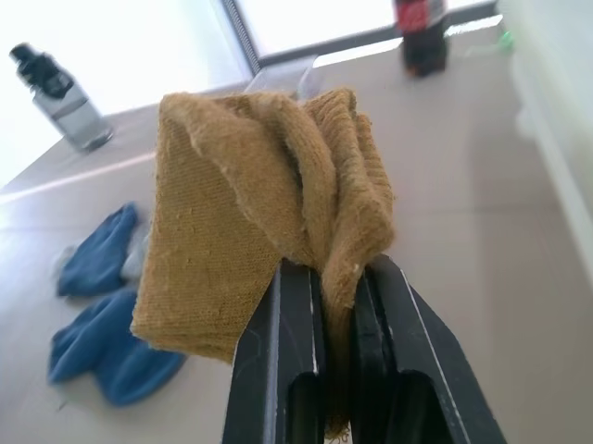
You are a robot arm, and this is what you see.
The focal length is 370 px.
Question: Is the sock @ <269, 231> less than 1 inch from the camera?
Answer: no

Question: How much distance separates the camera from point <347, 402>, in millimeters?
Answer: The depth is 66 millimeters.

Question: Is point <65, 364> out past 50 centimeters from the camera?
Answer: no

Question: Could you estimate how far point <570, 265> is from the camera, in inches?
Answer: That's 9.4 inches.

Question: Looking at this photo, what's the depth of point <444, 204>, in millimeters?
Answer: About 315 millimeters.

